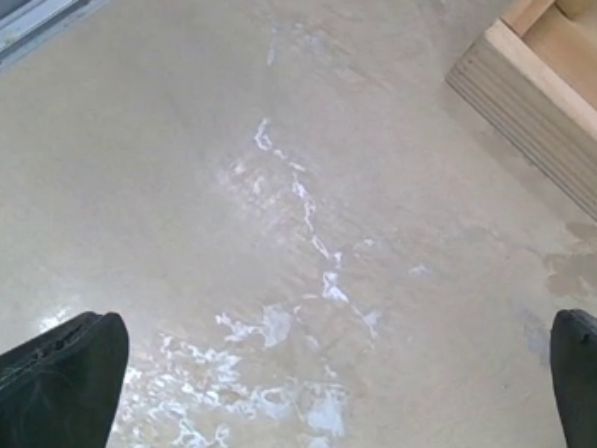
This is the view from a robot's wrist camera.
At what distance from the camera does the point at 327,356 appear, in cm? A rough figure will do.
36 cm

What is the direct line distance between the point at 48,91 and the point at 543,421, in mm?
300 mm

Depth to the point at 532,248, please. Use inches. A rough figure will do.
16 in

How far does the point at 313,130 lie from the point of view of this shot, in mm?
395 mm

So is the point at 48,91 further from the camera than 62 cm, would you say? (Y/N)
N

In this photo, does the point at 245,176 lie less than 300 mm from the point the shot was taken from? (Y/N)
N

